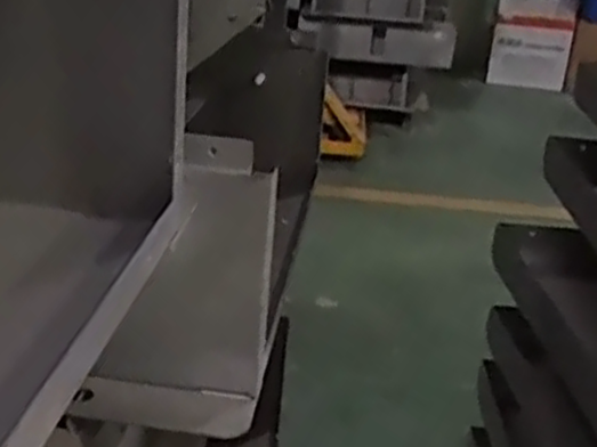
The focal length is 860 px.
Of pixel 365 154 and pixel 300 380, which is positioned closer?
pixel 300 380

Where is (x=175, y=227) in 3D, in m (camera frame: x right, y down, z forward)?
(-0.045, 0.001, 0.310)

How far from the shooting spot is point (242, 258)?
47.5 centimetres

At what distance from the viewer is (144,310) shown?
50.0cm

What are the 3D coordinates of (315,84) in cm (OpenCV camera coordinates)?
(1.6, -13.4, 83.1)

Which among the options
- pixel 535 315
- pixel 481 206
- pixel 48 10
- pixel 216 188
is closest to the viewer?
pixel 48 10

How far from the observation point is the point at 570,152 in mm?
796

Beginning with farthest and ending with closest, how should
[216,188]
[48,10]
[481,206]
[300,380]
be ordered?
[481,206], [300,380], [216,188], [48,10]

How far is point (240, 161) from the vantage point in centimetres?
45.7

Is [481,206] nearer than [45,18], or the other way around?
[45,18]

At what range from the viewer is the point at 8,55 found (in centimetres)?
31.3

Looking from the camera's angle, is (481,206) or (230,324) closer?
(230,324)

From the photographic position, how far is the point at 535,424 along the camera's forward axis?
0.690m

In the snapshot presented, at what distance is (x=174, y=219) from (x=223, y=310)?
18.8 cm

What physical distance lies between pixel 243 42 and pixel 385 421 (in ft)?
2.581

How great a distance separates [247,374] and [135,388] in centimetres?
6.6

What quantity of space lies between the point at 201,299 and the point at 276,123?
1.257 ft

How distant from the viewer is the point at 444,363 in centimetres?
152.5

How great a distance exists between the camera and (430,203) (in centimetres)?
254.5

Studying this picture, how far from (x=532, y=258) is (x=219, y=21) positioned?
0.408 metres

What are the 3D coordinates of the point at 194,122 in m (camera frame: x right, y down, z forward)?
(-0.095, -0.093, 0.787)

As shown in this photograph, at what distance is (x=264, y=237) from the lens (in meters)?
0.469

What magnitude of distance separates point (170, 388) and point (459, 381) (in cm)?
107.4
